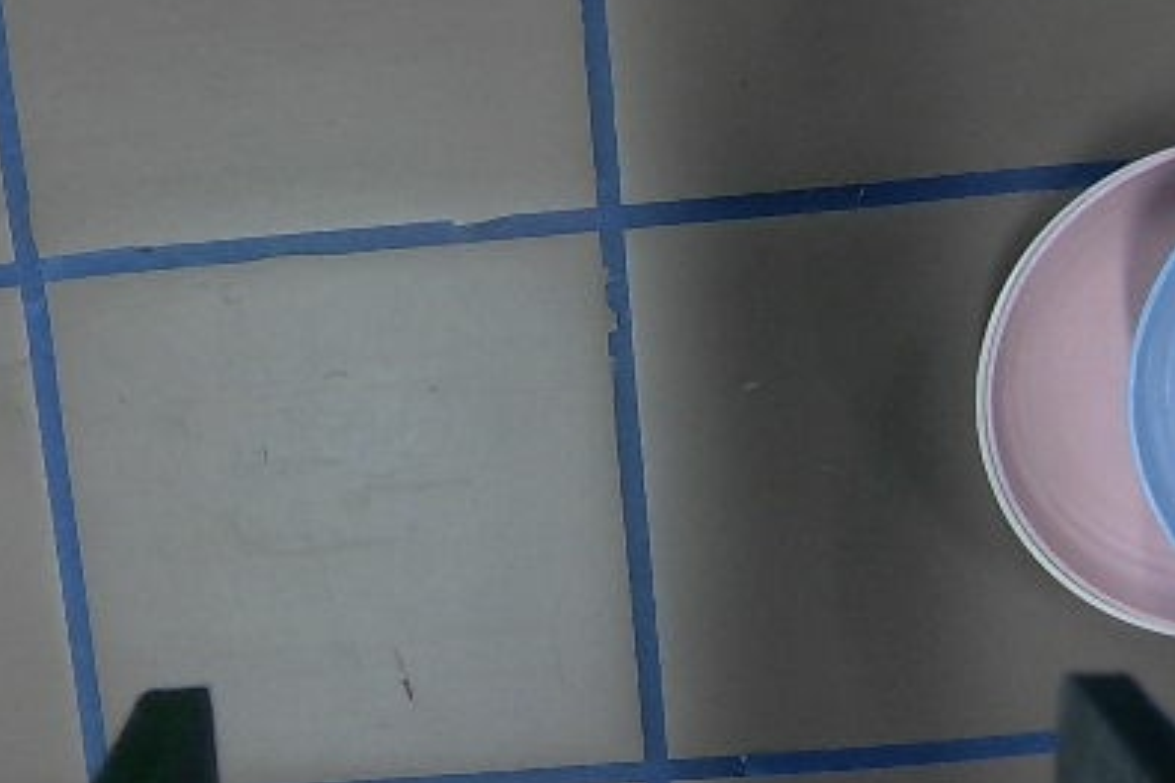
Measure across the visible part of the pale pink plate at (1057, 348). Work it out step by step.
Real span: about 18.0 cm
Edge pixels: (1110, 611), (1145, 159)
Span in pixels = sqrt((1145 - 1110)^2 + (611 - 159)^2) = 453 px
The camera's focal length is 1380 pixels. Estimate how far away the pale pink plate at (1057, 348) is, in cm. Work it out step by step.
Distance = focal length * real span / span in pixels = 1380 * 18.0 / 453 = 54.8 cm
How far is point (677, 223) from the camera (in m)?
0.559
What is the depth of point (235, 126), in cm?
56.2
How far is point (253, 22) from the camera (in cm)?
55.6
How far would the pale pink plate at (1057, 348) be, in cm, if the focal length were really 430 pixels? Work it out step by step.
Distance = focal length * real span / span in pixels = 430 * 18.0 / 453 = 17.1 cm
